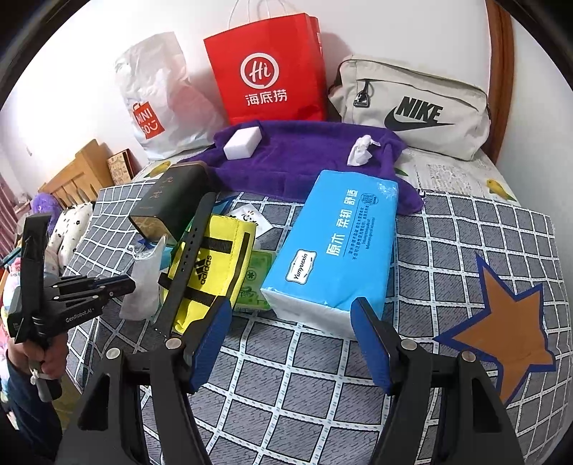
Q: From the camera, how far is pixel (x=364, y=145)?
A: 0.331 m.
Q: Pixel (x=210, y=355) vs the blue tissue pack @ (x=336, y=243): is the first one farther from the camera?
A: No.
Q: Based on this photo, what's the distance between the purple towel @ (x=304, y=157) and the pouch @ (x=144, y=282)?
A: 0.311 m.
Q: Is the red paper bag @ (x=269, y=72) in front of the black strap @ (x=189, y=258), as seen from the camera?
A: No.
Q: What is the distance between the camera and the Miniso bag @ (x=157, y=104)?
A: 0.343 m.
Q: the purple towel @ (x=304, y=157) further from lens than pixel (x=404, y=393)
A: Yes.
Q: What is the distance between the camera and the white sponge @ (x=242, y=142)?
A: 0.365 m.
